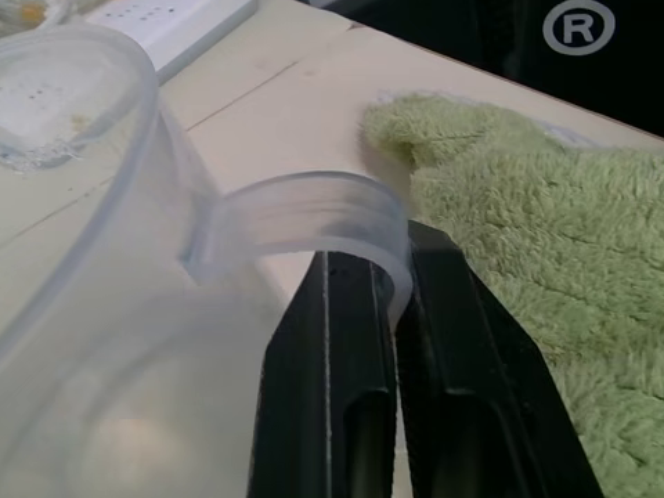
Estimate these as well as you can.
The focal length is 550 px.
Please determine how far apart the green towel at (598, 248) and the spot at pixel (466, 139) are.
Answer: The direct distance between the green towel at (598, 248) and the spot at pixel (466, 139) works out to 6.6 centimeters.
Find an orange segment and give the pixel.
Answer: I'd need a view that shows the orange segment, and this one doesn't.
